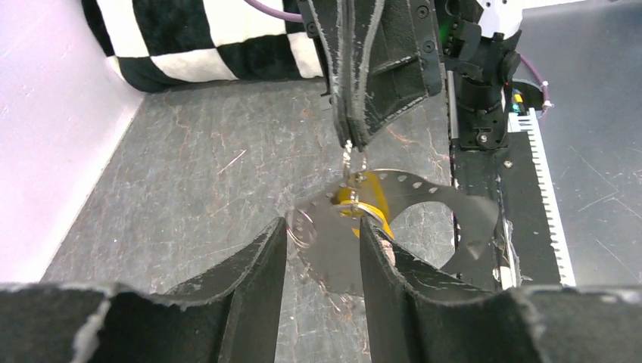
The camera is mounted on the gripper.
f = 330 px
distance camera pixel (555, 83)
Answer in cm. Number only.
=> 53.9
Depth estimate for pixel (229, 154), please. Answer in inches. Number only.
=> 24.9
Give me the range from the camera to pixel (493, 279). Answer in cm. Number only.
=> 40.6
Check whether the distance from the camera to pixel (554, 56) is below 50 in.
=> Yep.
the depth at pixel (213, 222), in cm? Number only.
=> 55.4
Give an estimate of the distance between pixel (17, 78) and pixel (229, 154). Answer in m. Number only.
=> 0.391
